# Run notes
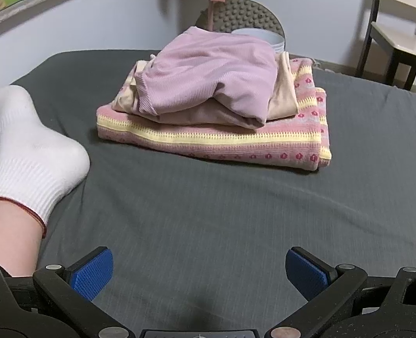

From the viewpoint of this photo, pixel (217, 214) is 10 inches away.
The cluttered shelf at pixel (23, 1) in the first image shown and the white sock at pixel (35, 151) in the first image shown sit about 18 inches from each other.
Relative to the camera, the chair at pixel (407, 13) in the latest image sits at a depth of 40 inches.
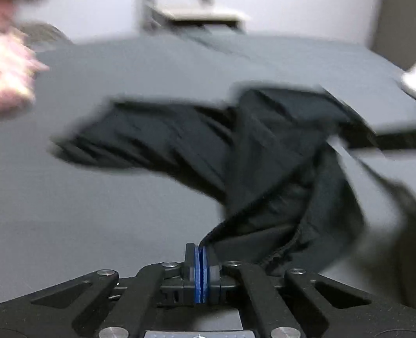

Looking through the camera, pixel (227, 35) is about 22 inches away.
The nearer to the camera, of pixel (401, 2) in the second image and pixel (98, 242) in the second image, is pixel (98, 242) in the second image.
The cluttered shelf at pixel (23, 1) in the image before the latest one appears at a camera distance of 17 inches.
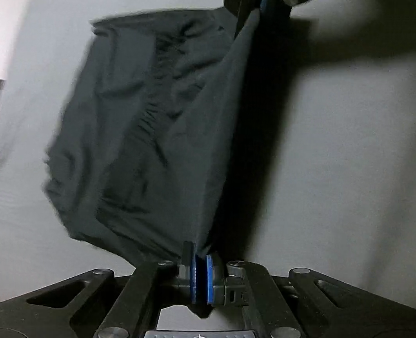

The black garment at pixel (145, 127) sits 9 inches from the camera.
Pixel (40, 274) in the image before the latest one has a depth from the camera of 7 inches.
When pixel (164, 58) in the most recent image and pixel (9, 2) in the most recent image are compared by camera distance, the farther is pixel (9, 2) in the most recent image.
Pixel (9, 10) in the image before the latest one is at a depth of 40 inches.
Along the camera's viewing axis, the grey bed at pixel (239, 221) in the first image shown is 10 inches out.
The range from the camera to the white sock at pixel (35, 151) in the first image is 9 inches.
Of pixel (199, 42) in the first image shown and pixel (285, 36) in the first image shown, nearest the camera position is pixel (199, 42) in the first image shown.
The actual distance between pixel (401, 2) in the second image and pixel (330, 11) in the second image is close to 34 inches.
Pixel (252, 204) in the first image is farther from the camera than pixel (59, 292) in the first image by 7 inches.
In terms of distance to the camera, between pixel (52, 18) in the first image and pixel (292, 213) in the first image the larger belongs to pixel (52, 18) in the first image.
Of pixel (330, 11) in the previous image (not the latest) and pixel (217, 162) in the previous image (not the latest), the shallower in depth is pixel (217, 162) in the previous image (not the latest).
